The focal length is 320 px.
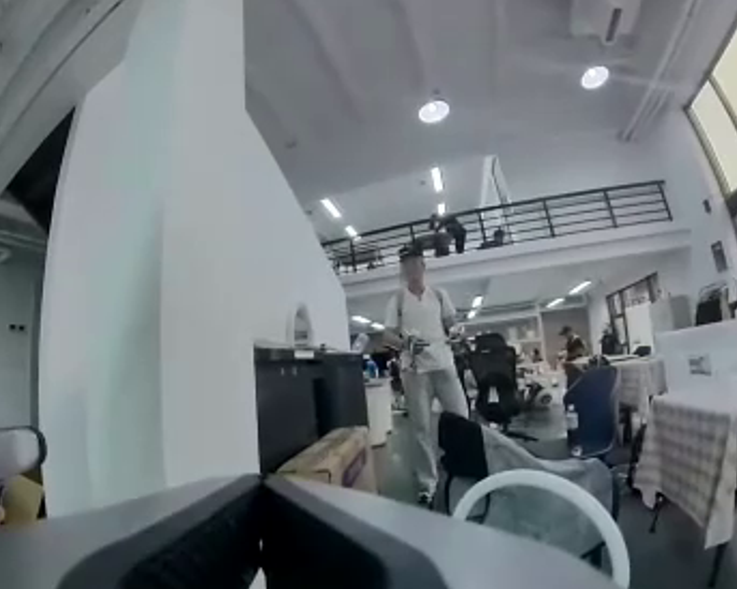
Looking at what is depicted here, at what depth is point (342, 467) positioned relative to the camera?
869 mm

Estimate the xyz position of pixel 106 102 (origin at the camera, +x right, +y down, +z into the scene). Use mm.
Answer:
(-1232, -1031, 1161)

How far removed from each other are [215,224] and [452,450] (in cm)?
91.7

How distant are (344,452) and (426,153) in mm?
6678

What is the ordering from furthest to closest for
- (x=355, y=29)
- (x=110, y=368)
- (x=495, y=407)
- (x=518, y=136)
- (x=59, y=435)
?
1. (x=518, y=136)
2. (x=355, y=29)
3. (x=495, y=407)
4. (x=59, y=435)
5. (x=110, y=368)

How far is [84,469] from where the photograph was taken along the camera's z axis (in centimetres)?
83.0

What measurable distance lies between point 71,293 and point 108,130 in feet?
2.853

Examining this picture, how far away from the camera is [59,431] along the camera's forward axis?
778mm

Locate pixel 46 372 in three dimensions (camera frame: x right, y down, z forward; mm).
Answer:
(-1169, 287, 792)

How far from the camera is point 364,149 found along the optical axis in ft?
21.208

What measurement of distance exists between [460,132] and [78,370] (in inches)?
273.54

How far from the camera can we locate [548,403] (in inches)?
189.30

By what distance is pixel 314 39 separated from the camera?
4.187 meters

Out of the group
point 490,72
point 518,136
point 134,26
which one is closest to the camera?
point 134,26

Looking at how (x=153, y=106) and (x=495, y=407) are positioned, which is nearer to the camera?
(x=153, y=106)

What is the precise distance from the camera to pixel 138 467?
13.41 inches

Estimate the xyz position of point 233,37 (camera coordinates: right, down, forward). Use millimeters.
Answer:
(-323, -734, 733)

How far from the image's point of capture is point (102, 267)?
0.437m

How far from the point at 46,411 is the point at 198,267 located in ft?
3.441

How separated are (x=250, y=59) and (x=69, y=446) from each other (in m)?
5.466

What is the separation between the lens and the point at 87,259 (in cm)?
101.0

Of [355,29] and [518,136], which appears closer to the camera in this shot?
[355,29]

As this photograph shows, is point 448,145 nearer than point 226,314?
No
